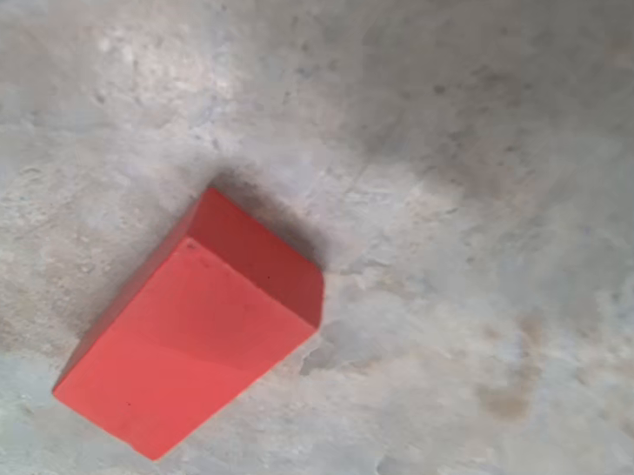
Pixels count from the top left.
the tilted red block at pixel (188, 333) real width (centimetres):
3.2
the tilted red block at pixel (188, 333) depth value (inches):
4.6
